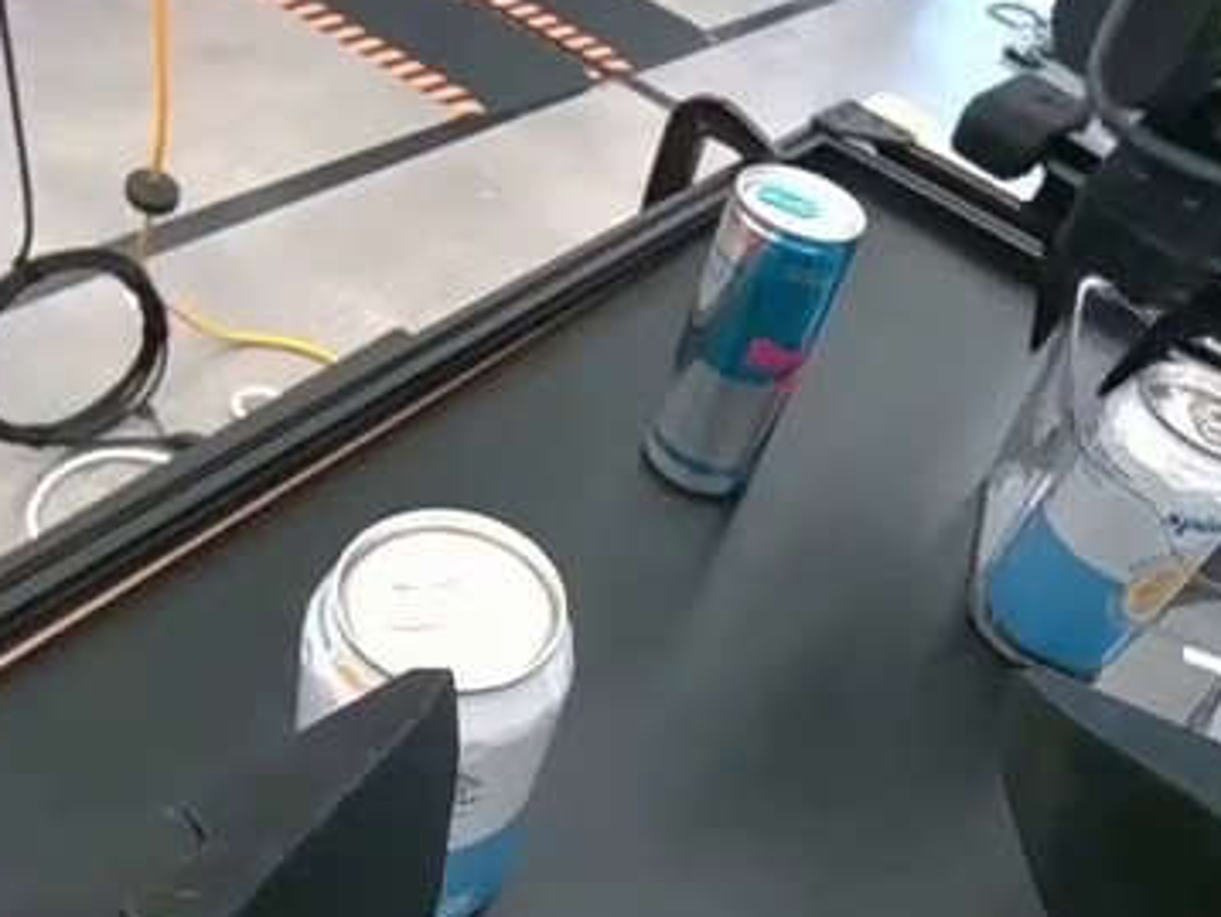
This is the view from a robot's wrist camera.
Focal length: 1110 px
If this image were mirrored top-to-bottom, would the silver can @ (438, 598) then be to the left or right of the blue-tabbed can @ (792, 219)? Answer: left
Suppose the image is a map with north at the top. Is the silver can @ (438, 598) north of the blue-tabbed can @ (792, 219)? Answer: no
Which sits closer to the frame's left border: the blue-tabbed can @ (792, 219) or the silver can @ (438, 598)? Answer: the silver can
